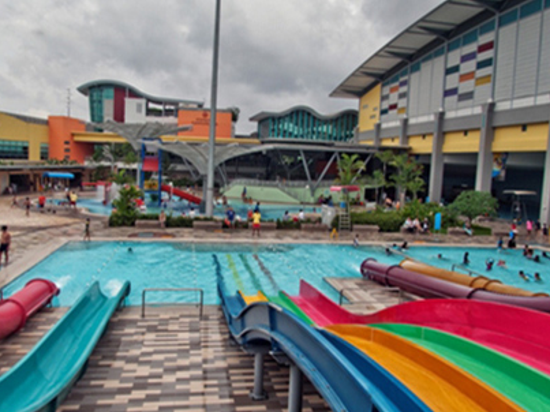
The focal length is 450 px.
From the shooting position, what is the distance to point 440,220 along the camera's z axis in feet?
82.8

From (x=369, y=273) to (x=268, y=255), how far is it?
190 inches

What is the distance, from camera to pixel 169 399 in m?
6.71

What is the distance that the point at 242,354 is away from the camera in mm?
8626

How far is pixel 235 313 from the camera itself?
9442 millimetres

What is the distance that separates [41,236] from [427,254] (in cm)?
1755

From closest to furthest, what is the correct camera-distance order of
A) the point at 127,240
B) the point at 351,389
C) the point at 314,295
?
the point at 351,389, the point at 314,295, the point at 127,240

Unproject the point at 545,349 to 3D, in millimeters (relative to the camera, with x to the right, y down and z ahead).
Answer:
(3480, 1870, 5915)

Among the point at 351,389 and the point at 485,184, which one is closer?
the point at 351,389

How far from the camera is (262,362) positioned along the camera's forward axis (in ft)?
22.5

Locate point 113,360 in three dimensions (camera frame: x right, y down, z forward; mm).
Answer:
(-2936, 2823, 7996)

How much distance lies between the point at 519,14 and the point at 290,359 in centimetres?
3226

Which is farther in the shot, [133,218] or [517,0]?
[517,0]

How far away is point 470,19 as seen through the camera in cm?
3497

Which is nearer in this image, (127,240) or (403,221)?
(127,240)

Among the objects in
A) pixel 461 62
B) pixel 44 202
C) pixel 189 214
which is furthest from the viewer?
pixel 461 62

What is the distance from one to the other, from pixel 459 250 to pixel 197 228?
1286 centimetres

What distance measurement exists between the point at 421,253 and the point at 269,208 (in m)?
16.7

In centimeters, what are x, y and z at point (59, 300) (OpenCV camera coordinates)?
(-593, 261, 1204)

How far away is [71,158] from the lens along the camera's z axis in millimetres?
55301

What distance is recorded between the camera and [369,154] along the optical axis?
43168 millimetres

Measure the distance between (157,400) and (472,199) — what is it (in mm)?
23391

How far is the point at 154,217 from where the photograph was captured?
23476 mm
